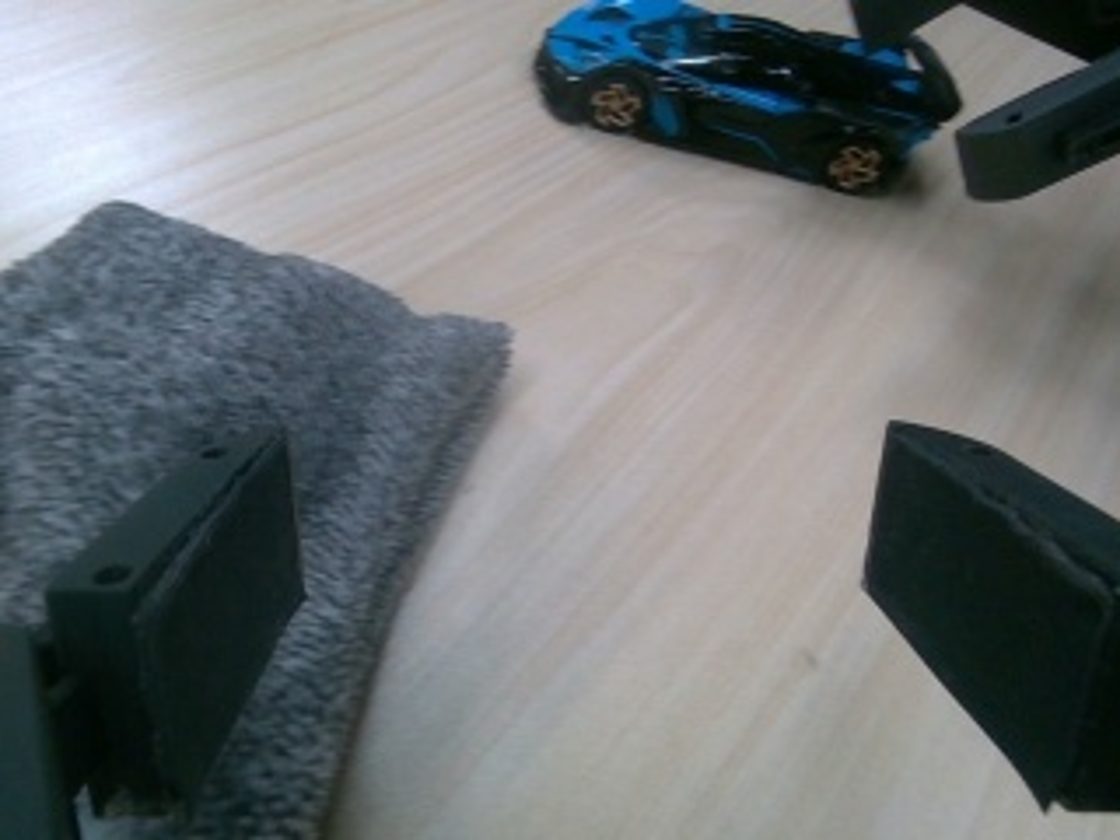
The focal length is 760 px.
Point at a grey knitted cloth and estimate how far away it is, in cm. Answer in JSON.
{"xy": [152, 341], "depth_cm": 14.4}
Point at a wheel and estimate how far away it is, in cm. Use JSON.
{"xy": [617, 103], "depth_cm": 27.0}
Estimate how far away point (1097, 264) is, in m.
0.283
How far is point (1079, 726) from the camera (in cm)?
6.3
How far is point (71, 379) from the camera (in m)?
0.130
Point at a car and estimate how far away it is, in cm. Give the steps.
Location: (817, 106)
Edges: (533, 63), (939, 123)
Apparent span = sqrt((939 - 533)**2 + (123 - 63)**2) = 410 px
Physical span ~ 14.6 cm
Distance = focal length * physical span / apparent span = 760 * 14.6 / 410 = 27.1 cm
